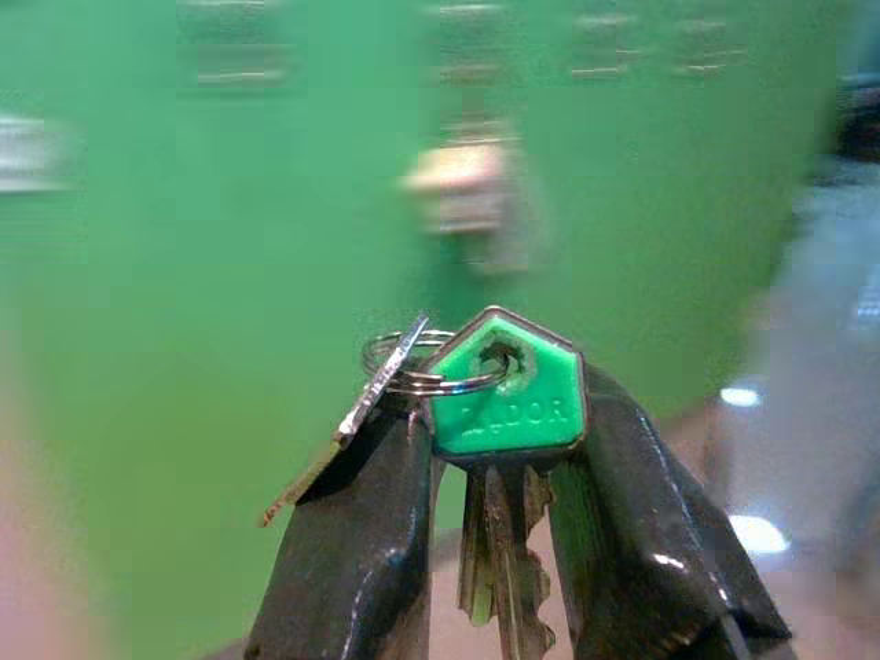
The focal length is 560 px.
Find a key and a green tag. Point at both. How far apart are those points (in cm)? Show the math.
Key: at (505, 432), depth: about 7.8 cm
Green tag: at (536, 409), depth: about 7.8 cm
Offset in the image plane: about 0.5 cm
Depth offset = 7.8 - 7.8 = 0.0 cm
Total distance = sqrt(offset in the image plane^2 + depth offset^2) = sqrt(0.5^2 + 0.0^2) = 0.5 cm
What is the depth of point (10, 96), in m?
0.169
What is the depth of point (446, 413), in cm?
7.9
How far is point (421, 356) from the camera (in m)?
0.083
